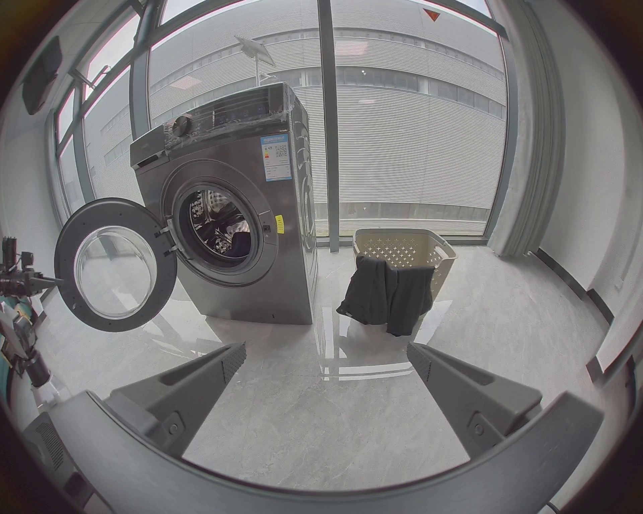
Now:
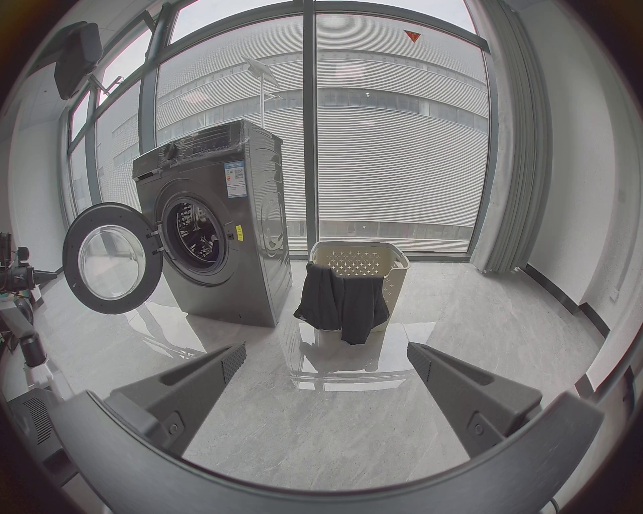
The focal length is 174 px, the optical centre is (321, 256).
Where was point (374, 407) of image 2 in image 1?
[427, 397]
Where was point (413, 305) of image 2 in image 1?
[444, 290]
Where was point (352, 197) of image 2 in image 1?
[375, 179]
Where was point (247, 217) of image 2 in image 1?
[291, 204]
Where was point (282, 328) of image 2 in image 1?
[317, 324]
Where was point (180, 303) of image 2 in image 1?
[198, 306]
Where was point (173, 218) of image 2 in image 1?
[185, 210]
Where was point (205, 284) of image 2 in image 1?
[232, 285]
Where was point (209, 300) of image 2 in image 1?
[235, 301]
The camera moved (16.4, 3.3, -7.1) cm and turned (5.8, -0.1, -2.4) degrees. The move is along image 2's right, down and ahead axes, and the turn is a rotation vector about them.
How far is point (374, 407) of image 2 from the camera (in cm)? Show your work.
Same point in image 1: (427, 397)
Lens distortion: too large to triangulate
Estimated depth ≈ 45.1 cm
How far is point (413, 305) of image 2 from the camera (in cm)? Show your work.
Same point in image 1: (444, 290)
Lens distortion: too large to triangulate
Estimated depth ≈ 89.0 cm
